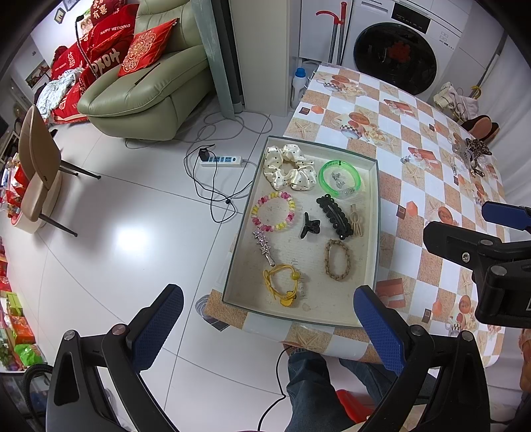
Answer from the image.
If an editor dragged the two together until they overlapped, respecting occlusion by depth, which of the cream dotted scrunchie or the power strip would stay fully visible?
the cream dotted scrunchie
Suppose the cream dotted scrunchie and the power strip were aligned directly in front of the lens, one behind the other. Which would be hidden, the cream dotted scrunchie or the power strip?
the power strip
